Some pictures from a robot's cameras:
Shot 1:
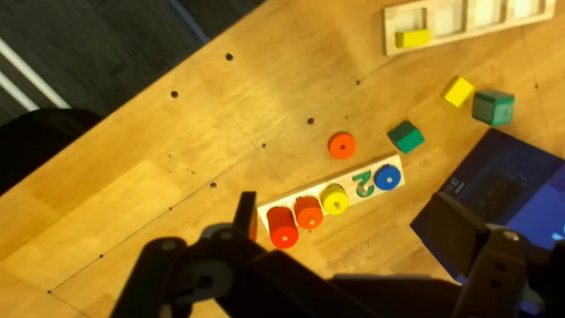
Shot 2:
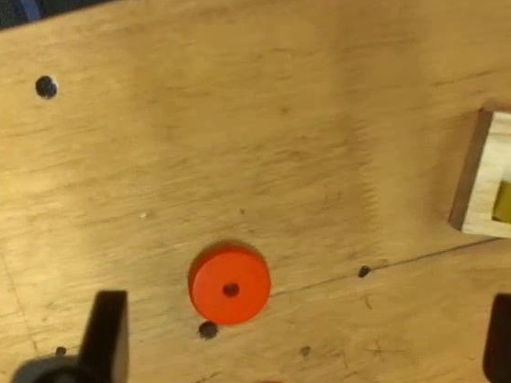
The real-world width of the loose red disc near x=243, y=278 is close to 3.7 cm.
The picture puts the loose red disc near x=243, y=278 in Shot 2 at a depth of 30.0 cm.
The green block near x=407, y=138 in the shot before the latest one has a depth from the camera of 42.4 cm.
